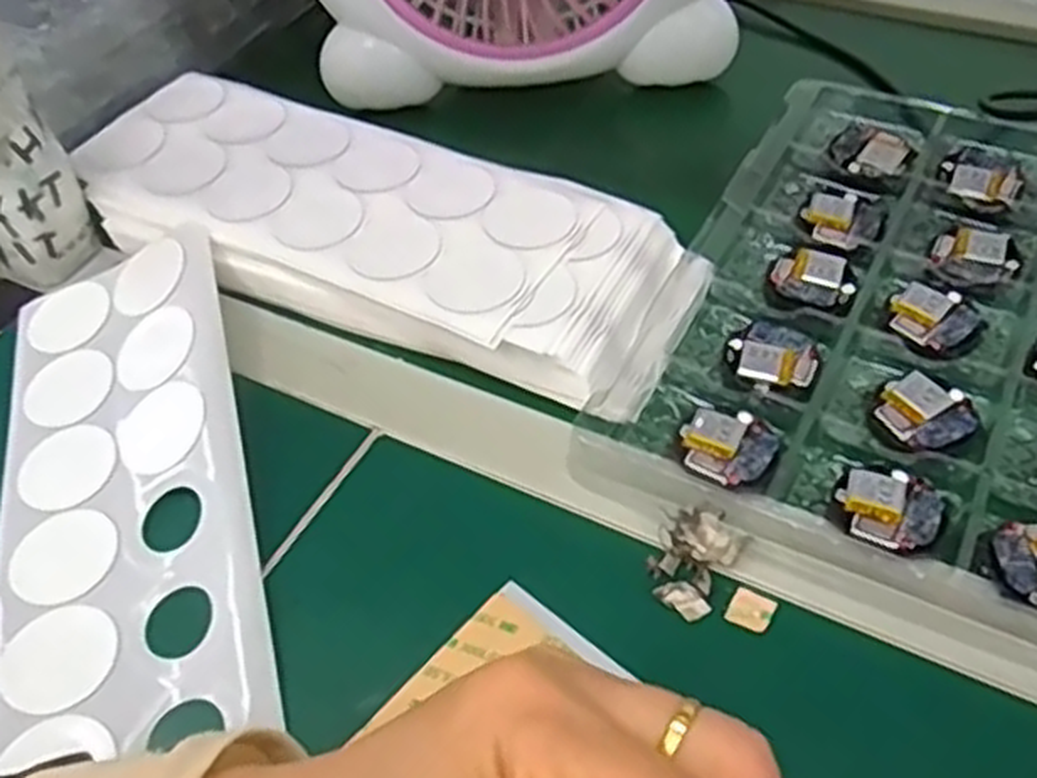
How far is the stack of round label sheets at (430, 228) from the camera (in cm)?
49.0
